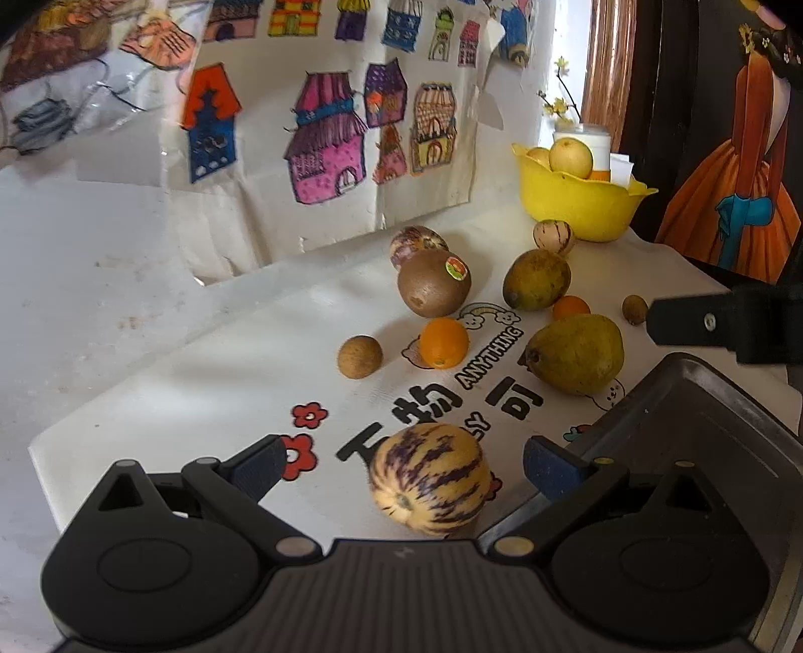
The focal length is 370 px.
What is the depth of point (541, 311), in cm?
32.3
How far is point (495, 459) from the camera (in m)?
0.201
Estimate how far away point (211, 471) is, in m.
0.083
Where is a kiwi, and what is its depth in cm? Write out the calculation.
Pixel: (433, 282)
Endpoints: (397, 283), (471, 283)
Size in the image = 471 - 397 = 74 px
Physical size: about 5.7 cm
Depth = focal length * physical size / size in the image = 370 * 5.7 / 74 = 28.5 cm
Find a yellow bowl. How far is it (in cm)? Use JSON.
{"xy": [597, 209], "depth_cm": 40.2}
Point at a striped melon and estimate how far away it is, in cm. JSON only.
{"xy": [427, 474], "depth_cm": 13.8}
